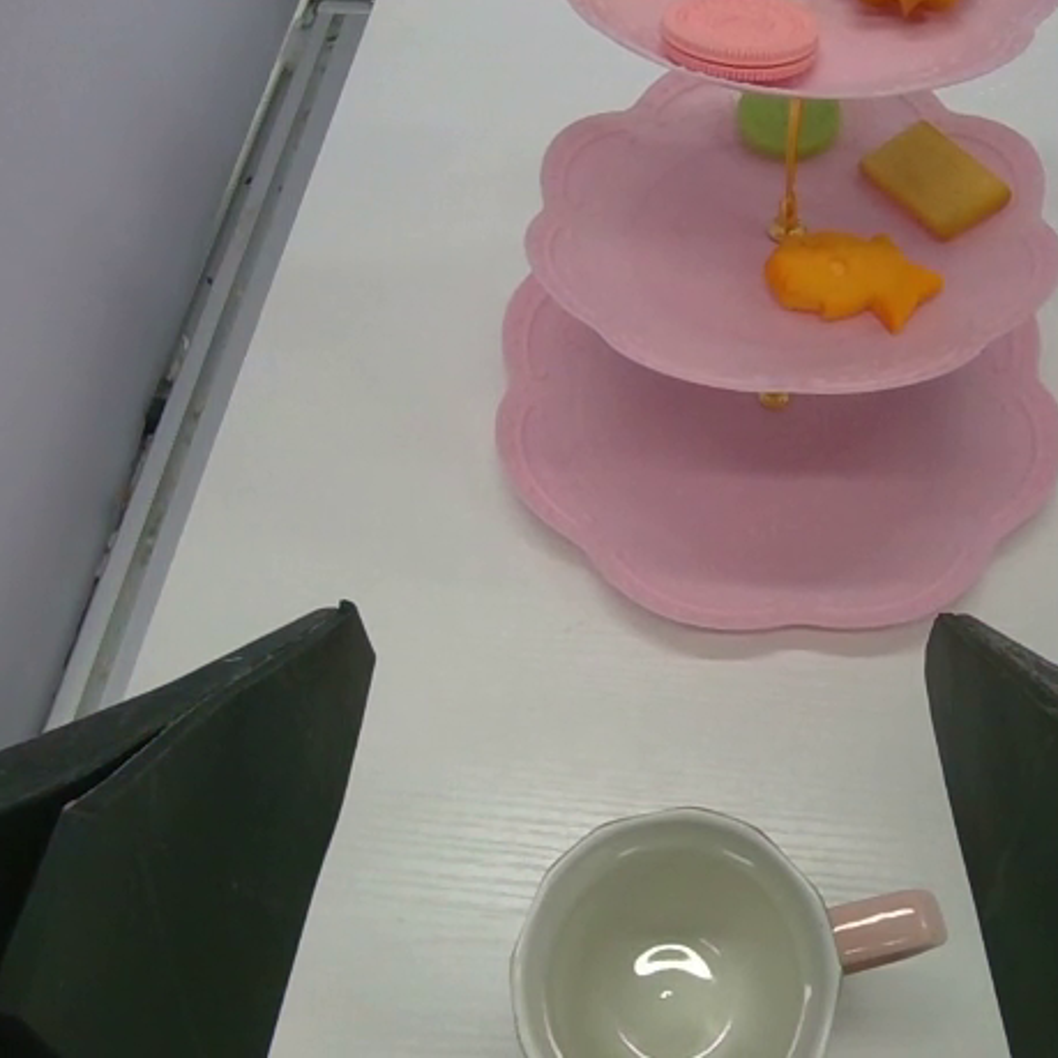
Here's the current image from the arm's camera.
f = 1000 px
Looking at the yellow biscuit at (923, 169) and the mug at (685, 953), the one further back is the yellow biscuit.
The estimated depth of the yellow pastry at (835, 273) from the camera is 35.7 cm.
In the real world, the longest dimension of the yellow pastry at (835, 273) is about 6.1 cm.
